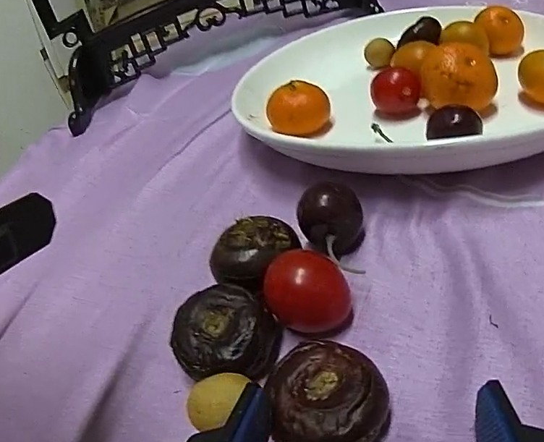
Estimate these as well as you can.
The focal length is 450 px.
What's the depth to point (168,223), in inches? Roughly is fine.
10 in.
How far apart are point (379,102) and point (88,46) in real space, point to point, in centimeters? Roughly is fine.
44 cm.
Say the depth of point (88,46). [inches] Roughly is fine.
20 in.
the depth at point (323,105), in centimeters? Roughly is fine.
26 cm.
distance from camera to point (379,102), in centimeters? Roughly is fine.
25 cm.
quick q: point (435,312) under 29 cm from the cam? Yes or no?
Yes.
